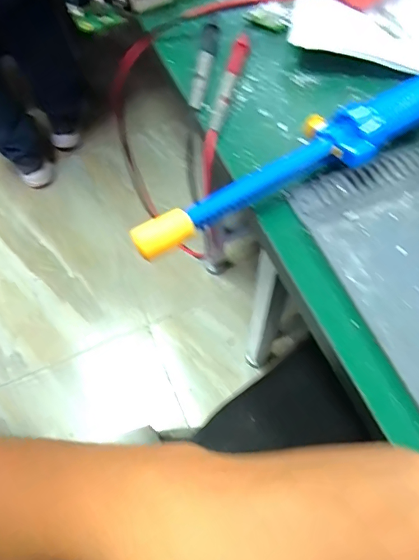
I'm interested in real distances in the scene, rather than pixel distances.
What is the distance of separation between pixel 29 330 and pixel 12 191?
1.523 feet

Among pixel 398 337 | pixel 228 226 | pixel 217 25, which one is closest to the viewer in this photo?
pixel 398 337

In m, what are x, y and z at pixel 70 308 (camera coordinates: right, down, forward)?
(-0.349, 0.073, 1.093)

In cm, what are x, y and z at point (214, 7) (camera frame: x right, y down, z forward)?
(0.4, -22.4, 35.8)

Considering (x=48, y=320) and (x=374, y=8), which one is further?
(x=48, y=320)

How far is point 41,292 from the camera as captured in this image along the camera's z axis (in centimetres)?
110.8

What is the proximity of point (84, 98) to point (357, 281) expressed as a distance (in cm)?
126.8

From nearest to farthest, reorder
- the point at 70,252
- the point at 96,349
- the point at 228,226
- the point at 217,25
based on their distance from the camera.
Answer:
the point at 217,25 < the point at 228,226 < the point at 96,349 < the point at 70,252

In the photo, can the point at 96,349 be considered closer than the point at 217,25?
No

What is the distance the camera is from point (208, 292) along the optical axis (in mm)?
1096

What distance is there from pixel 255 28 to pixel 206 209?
0.20m

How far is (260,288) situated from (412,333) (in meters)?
0.49

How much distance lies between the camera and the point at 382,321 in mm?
240

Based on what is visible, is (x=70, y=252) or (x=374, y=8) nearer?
(x=374, y=8)

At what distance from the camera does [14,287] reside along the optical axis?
111.4 centimetres

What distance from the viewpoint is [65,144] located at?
4.369 feet

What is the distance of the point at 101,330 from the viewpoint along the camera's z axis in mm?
1090

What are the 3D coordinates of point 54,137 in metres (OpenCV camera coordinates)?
(-0.469, -0.428, 1.309)

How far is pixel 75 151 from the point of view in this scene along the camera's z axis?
1332 millimetres

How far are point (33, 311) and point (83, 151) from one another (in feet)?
1.73

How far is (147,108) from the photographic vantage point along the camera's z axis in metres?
1.24

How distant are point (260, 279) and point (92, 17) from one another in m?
0.45

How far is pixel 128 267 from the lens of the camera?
1142 mm
